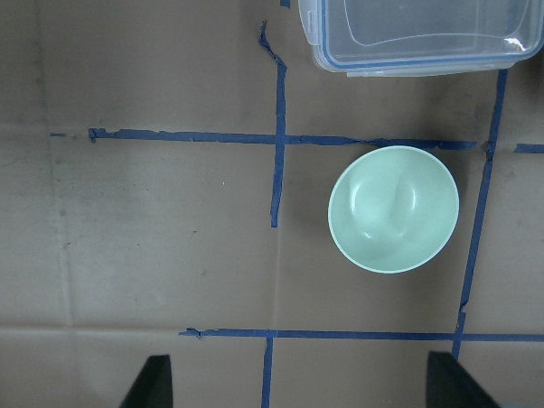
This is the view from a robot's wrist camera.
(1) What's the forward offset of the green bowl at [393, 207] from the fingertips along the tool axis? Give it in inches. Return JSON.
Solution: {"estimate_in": 12.7}
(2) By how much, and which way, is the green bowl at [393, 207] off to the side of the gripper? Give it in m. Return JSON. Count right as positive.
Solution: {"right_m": 0.133}
